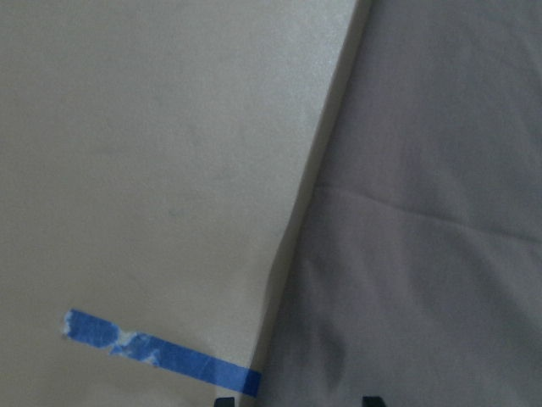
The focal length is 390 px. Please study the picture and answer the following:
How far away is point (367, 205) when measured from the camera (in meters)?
0.189

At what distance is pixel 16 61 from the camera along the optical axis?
0.137 meters

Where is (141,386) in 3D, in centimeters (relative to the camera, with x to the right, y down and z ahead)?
(-5.0, 7.0, 15.2)

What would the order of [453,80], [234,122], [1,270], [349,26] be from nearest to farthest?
[1,270] < [234,122] < [349,26] < [453,80]

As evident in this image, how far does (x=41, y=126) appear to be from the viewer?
0.458 ft

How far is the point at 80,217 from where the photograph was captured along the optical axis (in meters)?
0.144

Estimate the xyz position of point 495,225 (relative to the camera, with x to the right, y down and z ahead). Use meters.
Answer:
(0.127, 0.011, 0.223)

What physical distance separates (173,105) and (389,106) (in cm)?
10.5

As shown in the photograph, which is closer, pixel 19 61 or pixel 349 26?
pixel 19 61

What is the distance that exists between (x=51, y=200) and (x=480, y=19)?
0.235 m

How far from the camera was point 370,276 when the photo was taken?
189 mm

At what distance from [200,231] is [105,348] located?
5.6 cm

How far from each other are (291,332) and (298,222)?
0.049 m

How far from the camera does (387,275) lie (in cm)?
19.4

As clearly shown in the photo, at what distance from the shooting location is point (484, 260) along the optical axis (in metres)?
0.219

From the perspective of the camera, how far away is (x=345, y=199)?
18.5cm

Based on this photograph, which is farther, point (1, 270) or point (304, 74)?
point (304, 74)

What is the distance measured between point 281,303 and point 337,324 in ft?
0.095

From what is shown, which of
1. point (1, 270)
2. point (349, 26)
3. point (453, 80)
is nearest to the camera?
point (1, 270)

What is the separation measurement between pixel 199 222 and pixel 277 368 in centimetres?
7.2

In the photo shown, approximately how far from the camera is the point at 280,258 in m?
0.174

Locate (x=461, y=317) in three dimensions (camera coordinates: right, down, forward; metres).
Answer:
(0.103, 0.060, 0.213)
